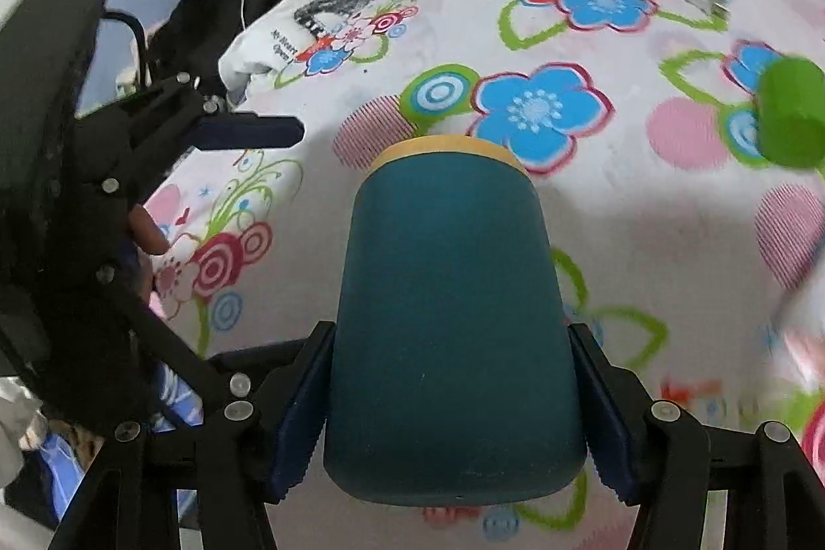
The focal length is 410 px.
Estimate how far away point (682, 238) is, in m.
0.18
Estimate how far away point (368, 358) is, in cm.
9.0
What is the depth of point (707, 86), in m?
0.21
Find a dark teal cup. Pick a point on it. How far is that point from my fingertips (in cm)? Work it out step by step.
Where the fingertips would meet: pixel (456, 338), depth ≈ 12.9 cm
Dark teal cup: pixel (453, 379), depth ≈ 8.2 cm
Ahead = object depth - fingertip depth = 8.2 - 12.9 = -4.7 cm
Right of the fingertips ≈ -0.1 cm
Down from the fingertips ≈ -0.4 cm
Total distance = √(ahead² + right² + down²) = √((-4.7)² + (-0.1)² + (-0.4)²) = 4.7 cm
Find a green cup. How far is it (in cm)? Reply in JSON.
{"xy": [794, 113], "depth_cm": 14.6}
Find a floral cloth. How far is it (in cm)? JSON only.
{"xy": [552, 41], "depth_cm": 26.1}
